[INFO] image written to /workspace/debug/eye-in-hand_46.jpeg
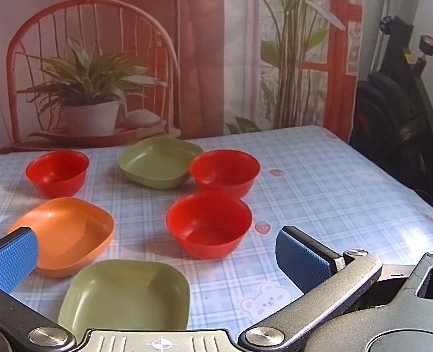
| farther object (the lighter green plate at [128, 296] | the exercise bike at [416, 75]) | The exercise bike. |
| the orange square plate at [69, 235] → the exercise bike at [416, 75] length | 911 millimeters. |
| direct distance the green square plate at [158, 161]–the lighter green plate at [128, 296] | 339 millimeters. |
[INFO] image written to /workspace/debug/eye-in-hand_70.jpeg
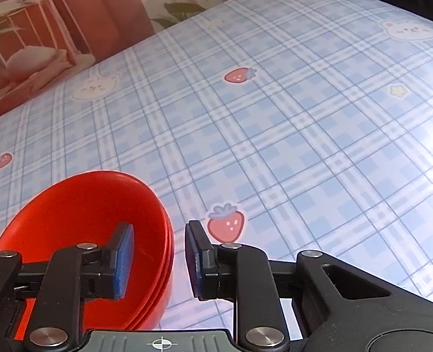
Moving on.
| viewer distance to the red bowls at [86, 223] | 192 millimeters. |
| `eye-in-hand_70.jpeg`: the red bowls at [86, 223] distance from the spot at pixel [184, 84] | 206 millimeters. |
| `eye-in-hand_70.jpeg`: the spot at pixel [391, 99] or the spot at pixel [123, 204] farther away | The spot at pixel [391, 99]. |
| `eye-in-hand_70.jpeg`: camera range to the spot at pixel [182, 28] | 455 millimeters. |
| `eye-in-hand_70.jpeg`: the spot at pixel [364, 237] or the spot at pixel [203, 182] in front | The spot at pixel [364, 237]. |
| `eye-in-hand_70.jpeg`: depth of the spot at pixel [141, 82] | 382 millimeters. |
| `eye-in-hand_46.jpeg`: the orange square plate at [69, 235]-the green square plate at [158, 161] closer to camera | The orange square plate. |
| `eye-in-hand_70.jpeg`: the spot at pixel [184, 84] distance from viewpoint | 357 millimeters. |
